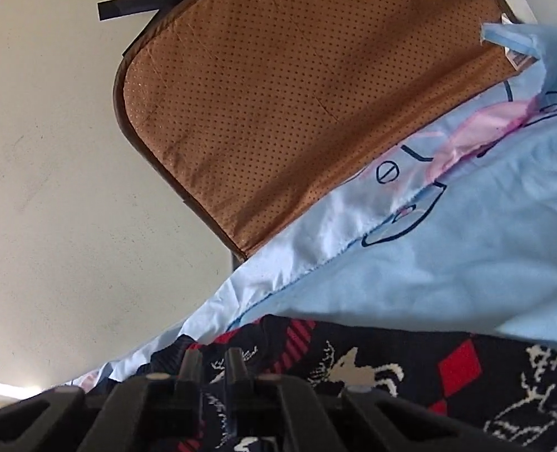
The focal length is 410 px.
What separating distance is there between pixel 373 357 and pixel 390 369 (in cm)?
1.7

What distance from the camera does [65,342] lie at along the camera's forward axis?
1.727 feet

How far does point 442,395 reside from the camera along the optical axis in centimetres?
18.2

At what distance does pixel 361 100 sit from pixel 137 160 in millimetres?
223

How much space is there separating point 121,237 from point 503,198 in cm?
37.9

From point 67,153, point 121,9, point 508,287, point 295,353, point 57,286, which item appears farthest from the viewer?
point 57,286

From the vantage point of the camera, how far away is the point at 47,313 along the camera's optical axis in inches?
19.71

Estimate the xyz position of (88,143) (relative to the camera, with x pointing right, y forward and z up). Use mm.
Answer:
(-189, 389, 88)

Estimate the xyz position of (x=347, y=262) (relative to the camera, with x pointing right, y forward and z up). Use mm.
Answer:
(52, 309, -26)

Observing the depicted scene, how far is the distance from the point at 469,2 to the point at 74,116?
396 mm

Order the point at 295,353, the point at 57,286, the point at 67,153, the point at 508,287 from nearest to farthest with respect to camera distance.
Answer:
the point at 508,287
the point at 295,353
the point at 67,153
the point at 57,286

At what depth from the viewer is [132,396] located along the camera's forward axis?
0.253ft

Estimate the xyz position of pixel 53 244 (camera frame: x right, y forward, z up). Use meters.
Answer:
(-0.266, 0.447, -0.019)

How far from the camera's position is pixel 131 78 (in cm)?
34.6

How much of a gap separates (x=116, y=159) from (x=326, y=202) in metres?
0.211

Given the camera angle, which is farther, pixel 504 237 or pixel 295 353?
pixel 295 353

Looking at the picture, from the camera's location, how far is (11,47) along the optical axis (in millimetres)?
335

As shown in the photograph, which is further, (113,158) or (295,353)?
(113,158)

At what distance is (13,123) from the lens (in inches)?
14.72

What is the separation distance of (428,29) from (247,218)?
9.91 inches

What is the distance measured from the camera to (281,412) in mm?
80

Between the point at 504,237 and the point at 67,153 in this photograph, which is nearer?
the point at 504,237

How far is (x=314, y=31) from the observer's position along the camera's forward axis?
327 mm
